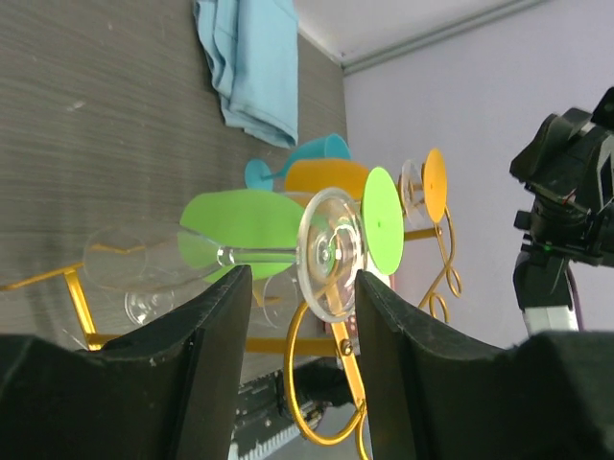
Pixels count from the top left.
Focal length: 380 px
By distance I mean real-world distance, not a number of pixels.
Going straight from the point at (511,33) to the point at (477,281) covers 56.6 cm.
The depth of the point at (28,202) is 37.4 cm.
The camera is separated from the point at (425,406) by 6.2 cm.
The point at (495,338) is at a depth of 82.5 cm.
